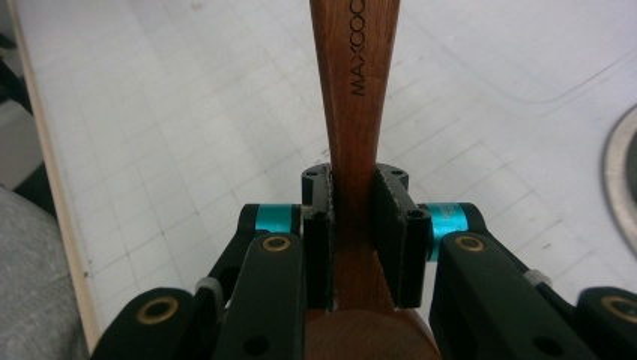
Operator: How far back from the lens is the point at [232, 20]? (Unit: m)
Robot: Roughly 0.268 m.
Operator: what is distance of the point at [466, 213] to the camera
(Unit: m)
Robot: Roughly 0.079 m.
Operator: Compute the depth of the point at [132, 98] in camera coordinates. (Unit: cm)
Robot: Roughly 24.6 cm.
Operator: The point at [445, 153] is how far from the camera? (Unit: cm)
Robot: Roughly 19.4 cm.
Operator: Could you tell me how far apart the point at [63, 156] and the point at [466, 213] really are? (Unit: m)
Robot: Roughly 0.266 m.
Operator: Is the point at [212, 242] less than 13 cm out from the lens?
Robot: No.
